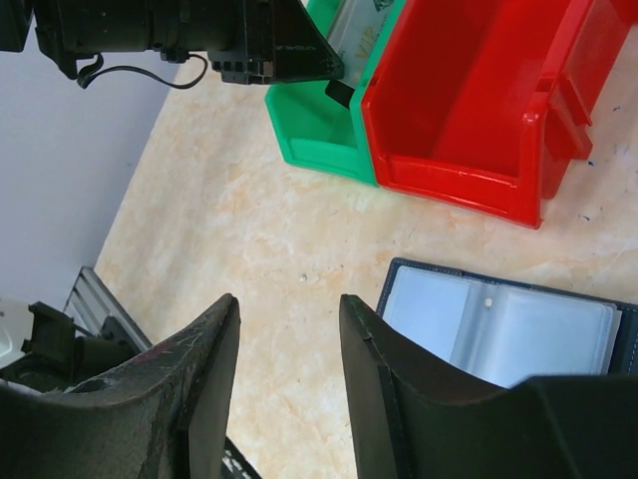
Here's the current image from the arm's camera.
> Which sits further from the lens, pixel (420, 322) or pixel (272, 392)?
pixel (272, 392)
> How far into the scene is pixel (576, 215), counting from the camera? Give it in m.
0.256
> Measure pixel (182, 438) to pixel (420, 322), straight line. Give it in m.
0.235
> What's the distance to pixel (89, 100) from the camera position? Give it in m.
0.731
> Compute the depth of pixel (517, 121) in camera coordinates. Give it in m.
0.295
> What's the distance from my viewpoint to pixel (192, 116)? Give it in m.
0.658
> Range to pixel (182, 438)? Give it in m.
0.073
